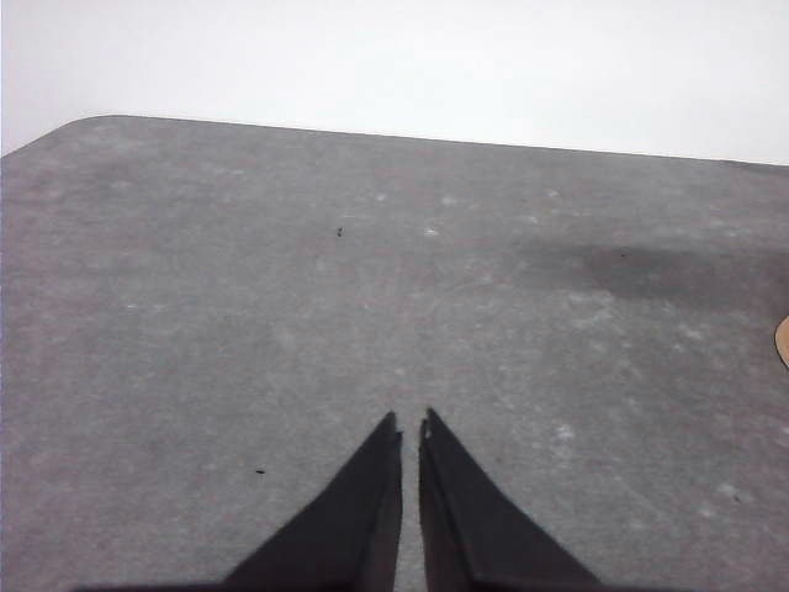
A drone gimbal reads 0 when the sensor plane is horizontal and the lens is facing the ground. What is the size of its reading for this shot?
about 58 degrees
